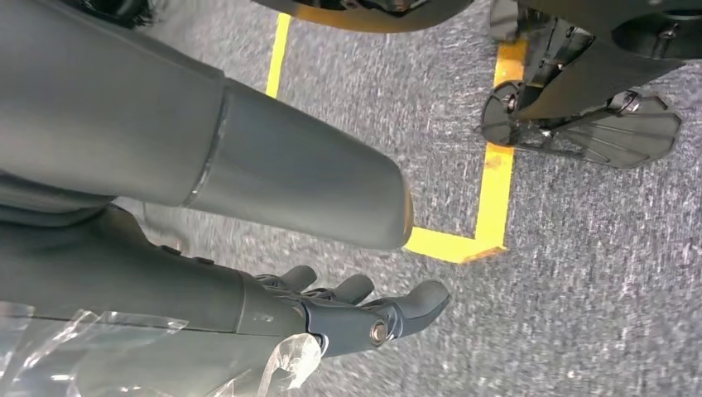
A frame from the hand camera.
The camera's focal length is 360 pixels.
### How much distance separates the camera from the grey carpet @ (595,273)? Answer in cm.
about 18.8 cm

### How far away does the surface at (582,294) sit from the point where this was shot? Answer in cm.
about 19.1 cm

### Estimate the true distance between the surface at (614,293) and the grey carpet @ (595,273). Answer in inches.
about 0.5 in

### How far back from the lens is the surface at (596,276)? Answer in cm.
about 18.8 cm

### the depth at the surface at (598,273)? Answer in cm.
about 18.8 cm

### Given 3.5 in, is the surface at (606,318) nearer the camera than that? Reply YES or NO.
NO

